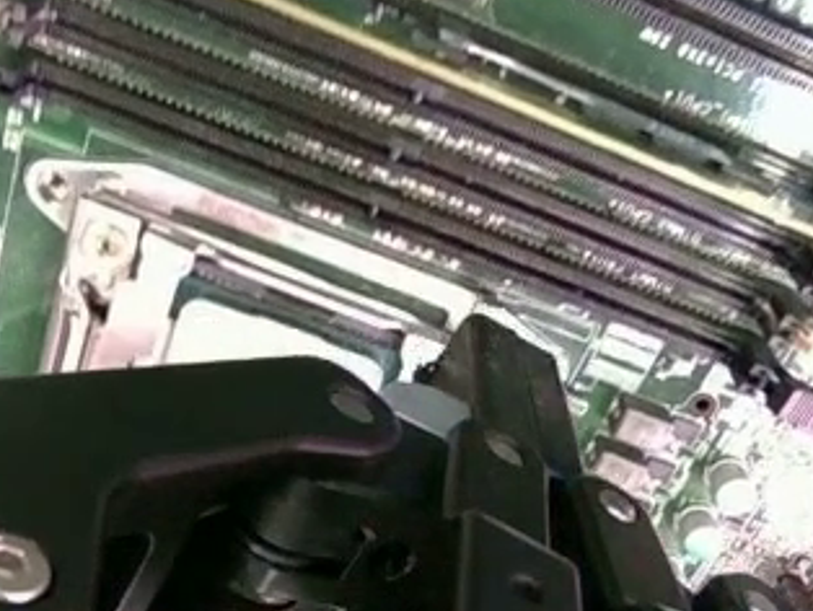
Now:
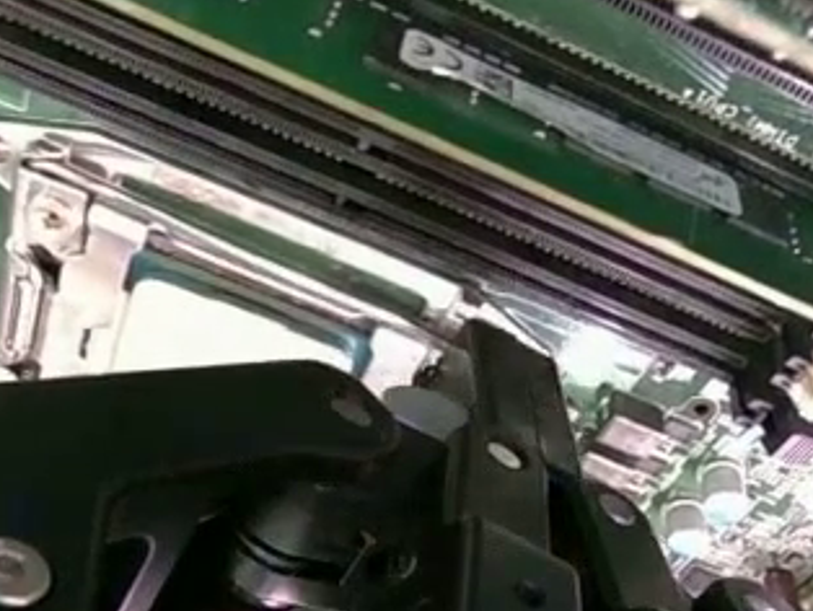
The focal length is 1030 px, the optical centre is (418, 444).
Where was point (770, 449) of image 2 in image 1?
[771, 417]
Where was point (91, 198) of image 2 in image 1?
[144, 225]
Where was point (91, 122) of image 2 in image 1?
[146, 157]
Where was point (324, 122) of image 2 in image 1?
[360, 135]
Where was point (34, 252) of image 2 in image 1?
[85, 288]
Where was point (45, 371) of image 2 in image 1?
hidden
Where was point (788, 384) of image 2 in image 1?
[783, 346]
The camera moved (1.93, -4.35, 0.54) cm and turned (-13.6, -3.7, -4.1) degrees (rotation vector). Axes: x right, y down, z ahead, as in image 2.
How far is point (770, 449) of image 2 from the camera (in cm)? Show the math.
Match in image 1: (771, 417)
Lens distortion: small
With the camera's turn undone = (771, 417) rotated by (13.6, 3.7, 4.1) degrees = (871, 192)
Shift in y = 192 - 449 = -257 px
Pixels from centre = 192 - 444 = -252 px
Depth = (focal length * move down - pixels from centre * move ahead) / shift = (1030 * (-4.35) - (-252) * 0.54) / (-257) = (-4480.5 - (-136.08)) / (-257) = -4344.42 / (-257) = 16.9 cm
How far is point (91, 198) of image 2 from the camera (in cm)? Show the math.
Match in image 1: (144, 225)
Lens distortion: small
With the camera's turn undone = (144, 225) rotated by (13.6, 3.7, 4.1) degrees = (221, -63)
Shift in y = -63 - 198 = -261 px
Pixels from centre = -63 - 444 = -507 px
Depth = (focal length * move down - pixels from centre * move ahead) / shift = (1030 * (-4.35) - (-507) * 0.54) / (-261) = (-4480.5 - (-273.78)) / (-261) = -4206.72 / (-261) = 16.1 cm
